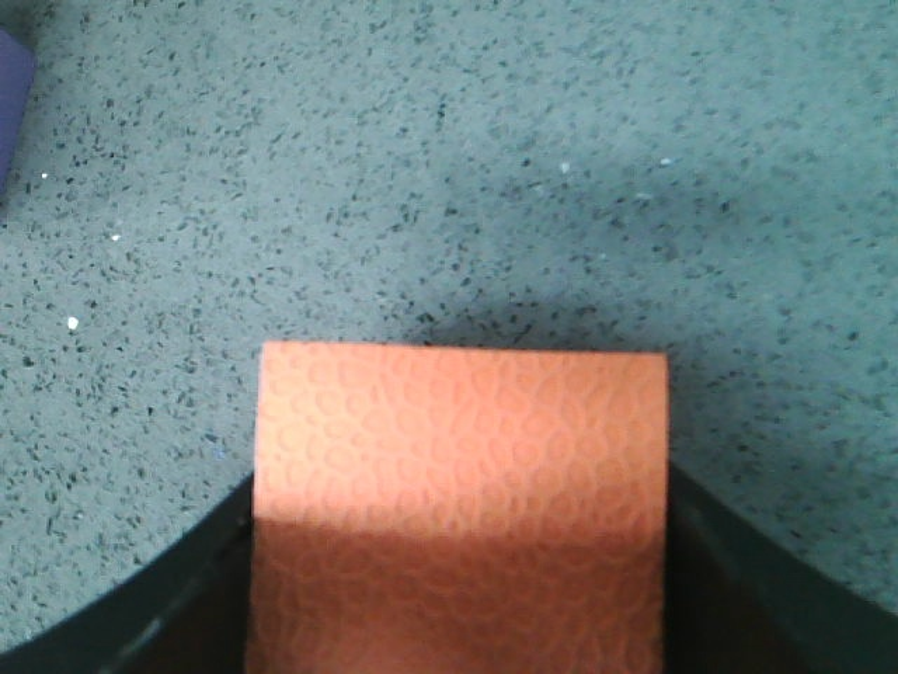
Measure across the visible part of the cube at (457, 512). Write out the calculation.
Actual size ≈ 5.4 cm
Endpoints: (252, 507), (665, 518)
Size in the image = √((665 - 252)² + (518 - 507)²) = 413 px
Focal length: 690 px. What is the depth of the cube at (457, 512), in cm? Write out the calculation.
Depth = focal length × actual size / size in the image = 690 × 5.4 / 413 = 9.0 cm
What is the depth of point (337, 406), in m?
0.093
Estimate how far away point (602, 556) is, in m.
0.082
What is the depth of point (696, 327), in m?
0.183
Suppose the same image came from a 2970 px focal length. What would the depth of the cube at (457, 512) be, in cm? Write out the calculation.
Depth = focal length × actual size / size in the image = 2970 × 5.4 / 413 = 38.8 cm
